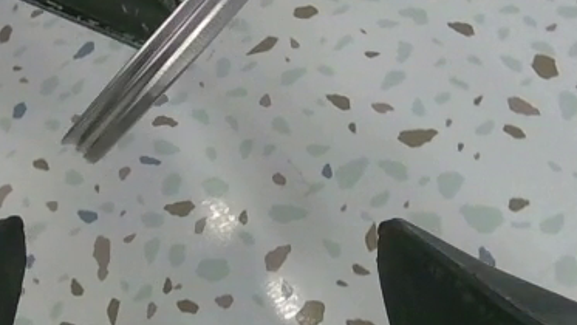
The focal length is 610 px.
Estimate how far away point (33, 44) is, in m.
0.52
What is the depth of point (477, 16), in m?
0.44
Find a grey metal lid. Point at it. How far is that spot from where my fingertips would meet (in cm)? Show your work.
Where the fingertips would meet: pixel (198, 234), depth ≈ 14.9 cm
Grey metal lid: pixel (214, 3), depth ≈ 15.1 cm
Forward = object depth - fingertip depth = 15.1 - 14.9 = 0.2 cm
Right of the fingertips ≈ 0.4 cm
Down from the fingertips ≈ -5.7 cm
Distance = √(forward² + right² + down²) = √(0.2² + 0.4² + (-5.7)²) = 5.7 cm
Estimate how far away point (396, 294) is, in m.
0.13
